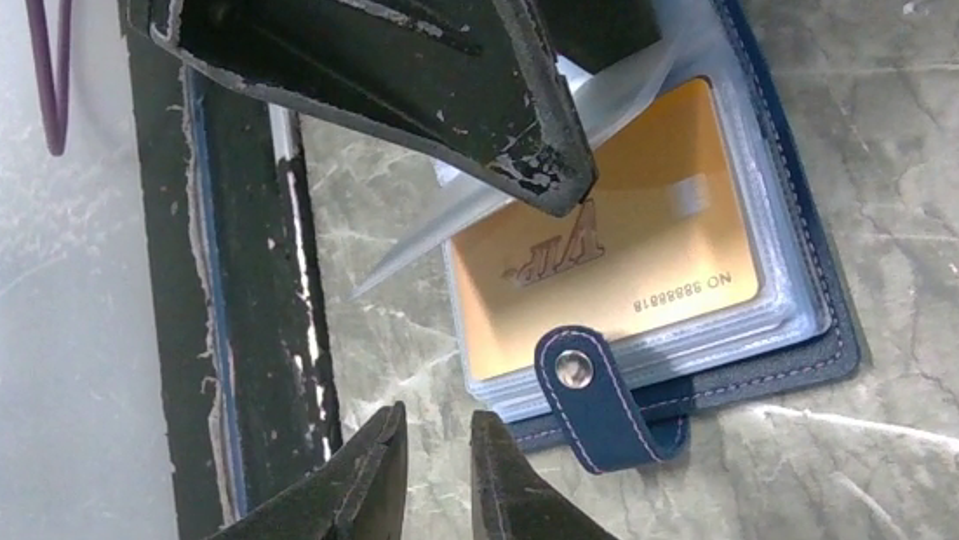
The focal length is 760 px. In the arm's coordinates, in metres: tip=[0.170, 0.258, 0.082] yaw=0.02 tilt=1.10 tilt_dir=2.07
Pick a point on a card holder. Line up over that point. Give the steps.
Card holder: at (622, 425)
Spot straight below the gripper: (578, 414)
Error right in the image ~ 0.009 m
Error up in the image ~ -0.002 m
Image right, in the arm's axes = (cos(yaw), sin(yaw)) = (cos(0.02), sin(0.02)) = (1.000, 0.020)
Image up, in the arm's axes = (-sin(yaw), cos(yaw)) = (-0.020, 1.000)
Move = error right * image right + error up * image up = 0.009 * (1.000, 0.020) + (-0.002) * (-0.020, 1.000) = (0.009, -0.002) m
Target = tip + move = (0.170, 0.258) + (0.009, -0.002) = (0.179, 0.256) m
Length of the move = sqrt(0.009**2 + (-0.002)**2) = 0.009 m
Lined up to begin with (within 0.02 m)? 0.009 < 0.02, so yes
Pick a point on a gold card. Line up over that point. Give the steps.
Gold card: at (632, 265)
Spot straight below the gripper: (578, 414)
Error right in the image ~ 0.012 m
Error up in the image ~ 0.037 m
Image right, in the arm's axes = (cos(yaw), sin(yaw)) = (cos(0.02), sin(0.02)) = (1.000, 0.020)
Image up, in the arm's axes = (-sin(yaw), cos(yaw)) = (-0.020, 1.000)
Move = error right * image right + error up * image up = 0.012 * (1.000, 0.020) + 0.037 * (-0.020, 1.000) = (0.011, 0.037) m
Target = tip + move = (0.170, 0.258) + (0.011, 0.037) = (0.181, 0.295) m
Length of the move = sqrt(0.011**2 + 0.037**2) = 0.039 m
Lined up to begin with (within 0.02 m)? 0.039 >= 0.02, so no
